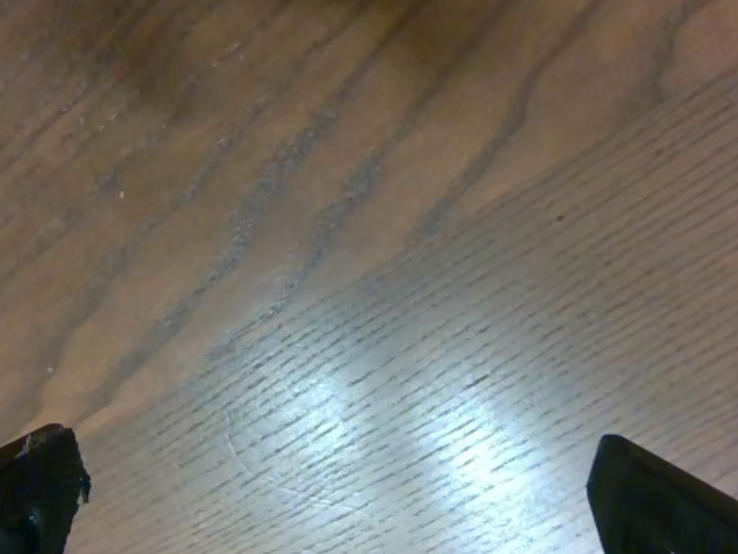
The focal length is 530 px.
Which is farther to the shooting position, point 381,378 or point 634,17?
point 381,378

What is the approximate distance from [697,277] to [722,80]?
57mm

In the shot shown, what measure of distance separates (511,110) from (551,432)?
109mm

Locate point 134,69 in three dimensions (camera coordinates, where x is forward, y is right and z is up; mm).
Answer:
(145, -66, 59)

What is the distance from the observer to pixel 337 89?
14.8 cm

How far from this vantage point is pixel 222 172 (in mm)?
155

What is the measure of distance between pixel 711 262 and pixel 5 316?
0.743 ft

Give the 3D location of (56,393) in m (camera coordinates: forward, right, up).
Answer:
(0.178, -0.110, -0.041)

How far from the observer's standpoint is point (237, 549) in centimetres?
20.3

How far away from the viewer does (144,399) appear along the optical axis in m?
0.18

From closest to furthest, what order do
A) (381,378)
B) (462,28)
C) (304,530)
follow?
(462,28)
(381,378)
(304,530)

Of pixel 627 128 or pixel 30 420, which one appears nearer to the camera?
pixel 627 128

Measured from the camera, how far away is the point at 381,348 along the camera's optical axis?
176 mm

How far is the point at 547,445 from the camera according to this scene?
0.621ft

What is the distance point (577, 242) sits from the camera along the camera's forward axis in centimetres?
16.5

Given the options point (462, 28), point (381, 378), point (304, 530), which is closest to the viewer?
point (462, 28)

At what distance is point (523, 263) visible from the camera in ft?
0.55

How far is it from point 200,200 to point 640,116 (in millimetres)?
129

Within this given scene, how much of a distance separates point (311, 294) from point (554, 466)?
107mm

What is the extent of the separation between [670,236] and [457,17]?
9.0 centimetres

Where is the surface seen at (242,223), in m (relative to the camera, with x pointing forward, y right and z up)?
(0.160, -0.039, 0.016)

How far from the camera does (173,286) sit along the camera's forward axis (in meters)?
0.17

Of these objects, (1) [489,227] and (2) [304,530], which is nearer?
(1) [489,227]
